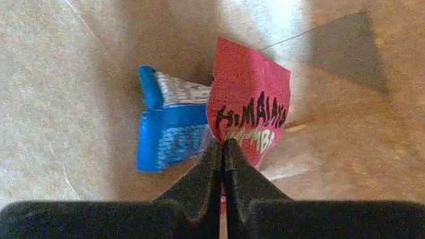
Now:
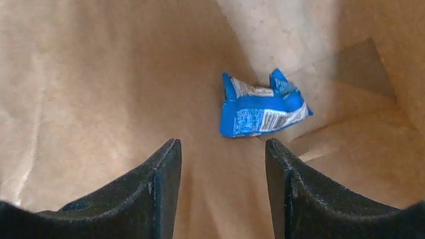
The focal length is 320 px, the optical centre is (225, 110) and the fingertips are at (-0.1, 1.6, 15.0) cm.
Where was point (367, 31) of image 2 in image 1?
[363, 0]
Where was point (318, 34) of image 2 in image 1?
out of view
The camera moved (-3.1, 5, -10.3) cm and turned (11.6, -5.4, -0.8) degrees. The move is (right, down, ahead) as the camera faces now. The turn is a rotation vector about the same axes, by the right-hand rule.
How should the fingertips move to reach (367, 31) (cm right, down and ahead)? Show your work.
Same point in image 1: (363, 0)
Lens distortion: small
Without the rotation = (363, 0) rotated by (-11.6, 5.4, 0.8) degrees = (394, 67)
Parallax in y = 67 - 31 = 36 px
Pixels from centre = 67 - 110 = -43 px
Depth = (focal length * move down - pixels from centre * move ahead) / parallax = (320 * 5 - (-43) * (-10.3)) / 36 = (1600 - 442.9) / 36 = 1157.1 / 36 = 32.1 cm
Right of the camera: about 14.4 cm
Down from the camera: about -8.1 cm
From the fingertips = (right, down, depth) - fingertips = (14.4, -8.1, 32.1) - (-0.1, 1.6, 15.0) = (14.5, -9.7, 17.1) cm
Would closing now pinch that exact spot? no
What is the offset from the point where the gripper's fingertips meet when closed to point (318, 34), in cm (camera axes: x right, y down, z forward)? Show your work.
Same point in image 1: out of view, so can't triangulate
Depth: about 34.5 cm
Right of the camera = (x - centre x) * depth / focal length = (318 - 225) * 34.5 / 320 = 10.0 cm
Down from the camera = (y - centre y) * depth / focal length = (34 - 110) * 34.5 / 320 = -8.2 cm
From the fingertips = (right, down, depth) - fingertips = (10.0, -8.2, 34.5) - (-0.1, 1.6, 15.0) = (10.1, -9.8, 19.5) cm
Would closing now pinch that exact spot? no
